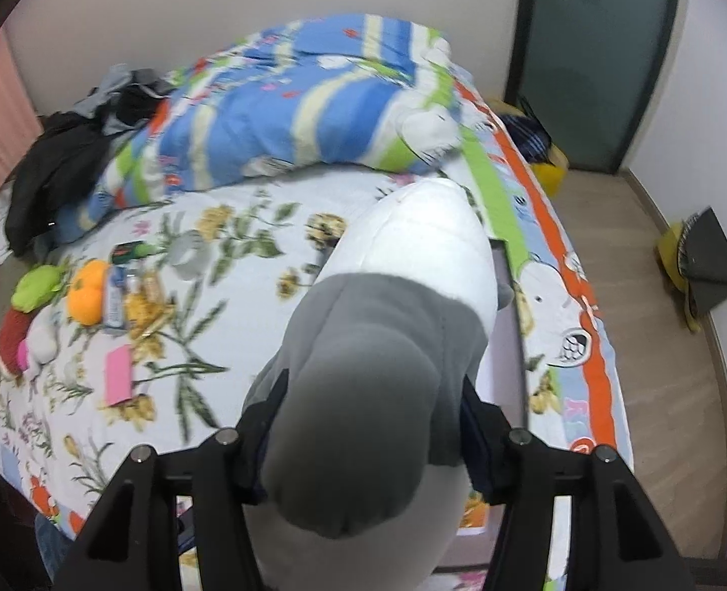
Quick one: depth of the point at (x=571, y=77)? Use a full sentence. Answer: The distance from the camera to the point at (x=571, y=77) comes out to 85.3 centimetres.
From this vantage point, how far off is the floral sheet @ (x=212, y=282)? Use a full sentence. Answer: From where the picture was taken, the floral sheet @ (x=212, y=282) is about 47.8 centimetres away.
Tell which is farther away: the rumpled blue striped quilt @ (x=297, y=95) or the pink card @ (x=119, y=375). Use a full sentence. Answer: Between the rumpled blue striped quilt @ (x=297, y=95) and the pink card @ (x=119, y=375), the one lying at greater depth is the rumpled blue striped quilt.
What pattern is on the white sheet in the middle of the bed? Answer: Yellow flowers with green leaves
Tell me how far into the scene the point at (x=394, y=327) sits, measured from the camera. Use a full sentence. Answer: The point at (x=394, y=327) lies at roughly 10.0 centimetres from the camera.
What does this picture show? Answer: A black gripper holds a grey and white plush toy above a bed, with a bunched-up quilt, some clothes and a group of small items lying on it.
